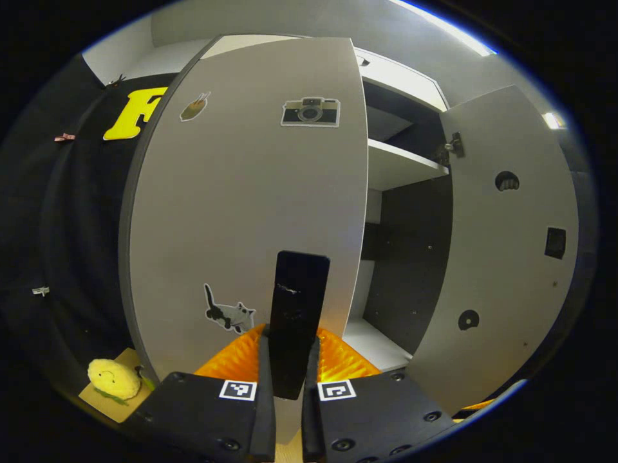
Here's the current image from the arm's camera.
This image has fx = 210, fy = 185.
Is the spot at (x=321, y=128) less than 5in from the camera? No.
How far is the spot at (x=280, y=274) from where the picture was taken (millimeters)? It's about 122mm away.
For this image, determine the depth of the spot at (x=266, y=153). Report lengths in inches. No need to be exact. It's roughly 7in from the lens.
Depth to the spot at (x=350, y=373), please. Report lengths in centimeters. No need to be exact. The camera is 8cm from the spot at (x=350, y=373).
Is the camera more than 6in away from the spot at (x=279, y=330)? No.
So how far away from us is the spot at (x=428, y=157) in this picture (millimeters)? The camera is 372mm from the spot at (x=428, y=157).
